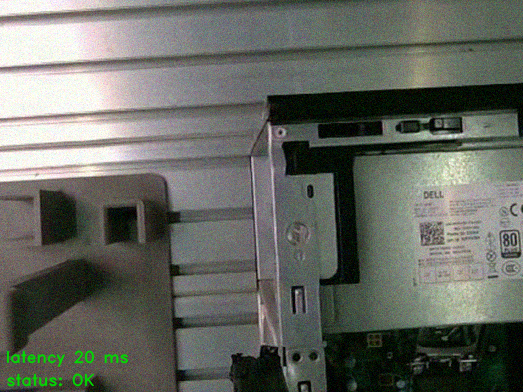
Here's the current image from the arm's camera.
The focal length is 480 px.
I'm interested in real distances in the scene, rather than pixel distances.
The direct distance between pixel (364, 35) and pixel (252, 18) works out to 87 millimetres.
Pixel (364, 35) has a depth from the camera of 376 millimetres.
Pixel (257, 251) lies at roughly 360 millimetres from the camera.
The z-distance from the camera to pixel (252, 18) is 370 millimetres.
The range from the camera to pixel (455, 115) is 205 millimetres.
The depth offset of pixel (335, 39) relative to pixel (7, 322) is 161 millimetres.
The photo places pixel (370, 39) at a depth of 376 millimetres.
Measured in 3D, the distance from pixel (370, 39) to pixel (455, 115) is 192 millimetres.
